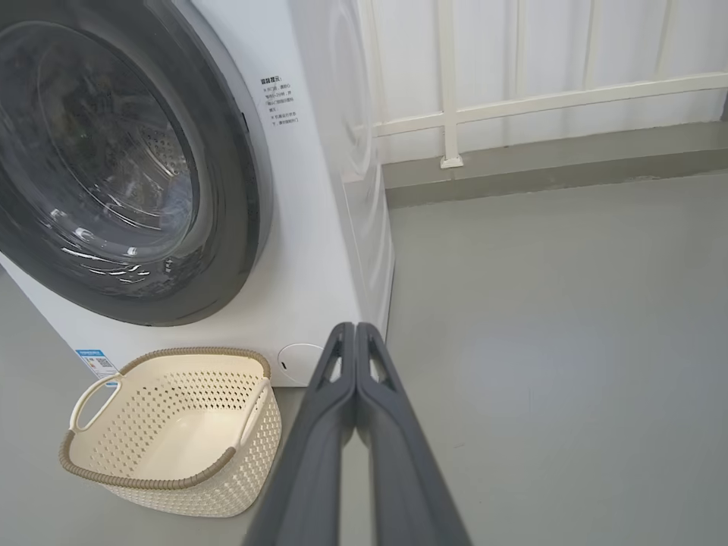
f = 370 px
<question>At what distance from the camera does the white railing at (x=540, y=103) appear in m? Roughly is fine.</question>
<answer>The camera is 1.12m from the white railing at (x=540, y=103).</answer>
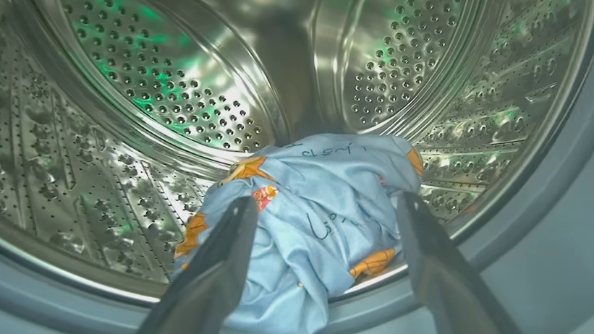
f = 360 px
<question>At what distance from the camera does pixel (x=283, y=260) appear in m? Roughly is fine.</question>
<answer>The camera is 0.19m from pixel (x=283, y=260).</answer>
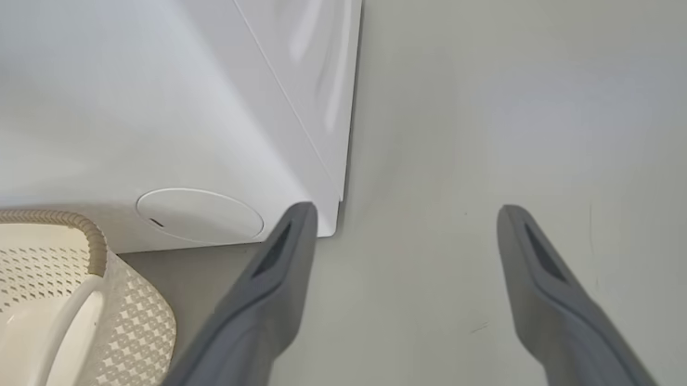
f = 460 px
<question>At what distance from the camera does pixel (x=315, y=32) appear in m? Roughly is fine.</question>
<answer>The camera is 0.45m from pixel (x=315, y=32).</answer>
